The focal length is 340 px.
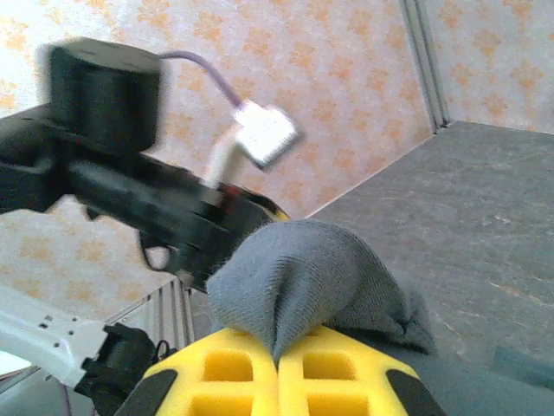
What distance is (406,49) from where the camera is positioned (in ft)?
2.44

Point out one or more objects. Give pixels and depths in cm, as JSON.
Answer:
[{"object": "shirt", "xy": [303, 277], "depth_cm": 7.4}]

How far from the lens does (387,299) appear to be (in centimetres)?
9.7

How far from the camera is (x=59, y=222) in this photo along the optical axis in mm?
638

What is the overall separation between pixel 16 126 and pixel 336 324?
257 mm

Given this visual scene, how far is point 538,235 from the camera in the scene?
17.05 inches

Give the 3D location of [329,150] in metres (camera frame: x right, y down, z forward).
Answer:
(0.111, -0.125, 0.772)

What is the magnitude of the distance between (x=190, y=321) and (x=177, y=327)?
23 millimetres

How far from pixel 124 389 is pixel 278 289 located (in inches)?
16.38

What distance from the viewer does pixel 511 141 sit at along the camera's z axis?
2.011 ft

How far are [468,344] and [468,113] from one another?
56.2 cm

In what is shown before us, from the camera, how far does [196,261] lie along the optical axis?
0.20 meters

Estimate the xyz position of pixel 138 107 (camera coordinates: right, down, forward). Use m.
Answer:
(-0.088, -0.061, 0.209)

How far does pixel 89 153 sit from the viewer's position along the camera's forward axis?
237mm

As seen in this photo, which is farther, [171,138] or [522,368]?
[171,138]

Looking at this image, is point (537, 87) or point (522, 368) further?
point (537, 87)

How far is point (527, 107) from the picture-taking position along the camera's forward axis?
0.61 meters

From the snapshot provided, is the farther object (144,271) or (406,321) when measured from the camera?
(144,271)
